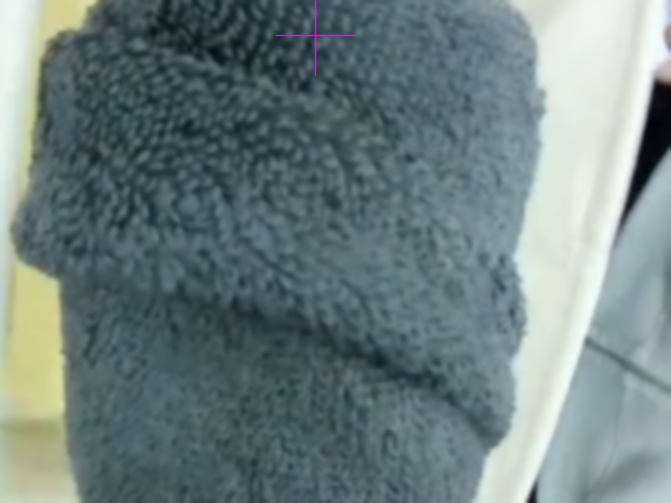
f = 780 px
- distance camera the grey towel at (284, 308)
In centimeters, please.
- 8.2 cm.
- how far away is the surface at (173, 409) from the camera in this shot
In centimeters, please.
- 8.8 cm.
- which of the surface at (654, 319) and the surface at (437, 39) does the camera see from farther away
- The surface at (654, 319).
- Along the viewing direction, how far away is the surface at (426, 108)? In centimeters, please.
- 8.8 cm.
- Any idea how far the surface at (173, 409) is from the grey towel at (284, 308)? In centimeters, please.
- 1.9 cm.
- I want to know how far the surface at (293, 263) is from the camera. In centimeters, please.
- 8.3 cm.
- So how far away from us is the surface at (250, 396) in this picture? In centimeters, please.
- 8.6 cm.
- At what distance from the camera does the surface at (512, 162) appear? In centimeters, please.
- 9.5 cm.
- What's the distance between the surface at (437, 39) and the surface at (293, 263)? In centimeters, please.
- 3.1 cm.
